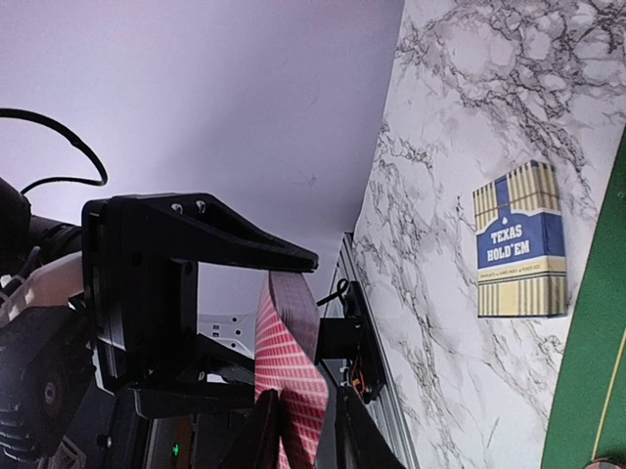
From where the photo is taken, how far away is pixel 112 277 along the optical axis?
126 mm

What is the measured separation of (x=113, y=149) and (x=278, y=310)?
558mm

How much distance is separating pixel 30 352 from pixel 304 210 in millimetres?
557

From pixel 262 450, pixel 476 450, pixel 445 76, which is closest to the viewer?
pixel 262 450

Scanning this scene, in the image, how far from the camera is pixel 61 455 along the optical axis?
2.082 metres

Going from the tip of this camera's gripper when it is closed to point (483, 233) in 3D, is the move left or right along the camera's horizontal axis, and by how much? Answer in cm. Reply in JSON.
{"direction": "right", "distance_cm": 12.0}

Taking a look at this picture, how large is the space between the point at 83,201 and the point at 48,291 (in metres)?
0.576

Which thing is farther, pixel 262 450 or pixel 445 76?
pixel 445 76

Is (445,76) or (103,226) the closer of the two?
(103,226)

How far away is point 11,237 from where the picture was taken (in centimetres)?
13.2

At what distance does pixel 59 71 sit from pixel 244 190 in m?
0.401

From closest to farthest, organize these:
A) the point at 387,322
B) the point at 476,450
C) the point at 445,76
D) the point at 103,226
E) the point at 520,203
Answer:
1. the point at 103,226
2. the point at 520,203
3. the point at 476,450
4. the point at 445,76
5. the point at 387,322

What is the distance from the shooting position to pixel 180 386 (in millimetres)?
142

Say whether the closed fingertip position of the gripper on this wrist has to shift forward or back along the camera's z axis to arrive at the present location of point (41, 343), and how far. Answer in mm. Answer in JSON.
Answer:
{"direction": "back", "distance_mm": 17}

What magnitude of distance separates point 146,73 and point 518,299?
1.802ft

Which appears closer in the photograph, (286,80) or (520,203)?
(520,203)

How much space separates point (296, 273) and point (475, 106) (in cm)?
22.3

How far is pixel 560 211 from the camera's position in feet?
0.515

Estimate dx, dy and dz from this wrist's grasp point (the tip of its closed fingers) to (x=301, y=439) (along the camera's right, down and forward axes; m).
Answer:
(-0.002, 0.004, -0.015)

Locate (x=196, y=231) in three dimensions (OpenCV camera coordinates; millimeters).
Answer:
(-42, 0, 125)

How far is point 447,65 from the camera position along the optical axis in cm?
29.0

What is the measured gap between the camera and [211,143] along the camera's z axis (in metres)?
0.530

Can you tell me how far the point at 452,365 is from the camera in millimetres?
253

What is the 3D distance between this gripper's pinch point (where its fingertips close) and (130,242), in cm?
9.1

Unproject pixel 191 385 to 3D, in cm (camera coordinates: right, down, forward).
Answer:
(-5.5, 7.4, 14.4)

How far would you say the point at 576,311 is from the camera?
0.451ft

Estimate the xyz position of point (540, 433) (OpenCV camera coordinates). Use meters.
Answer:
(0.141, 0.121, 0.142)
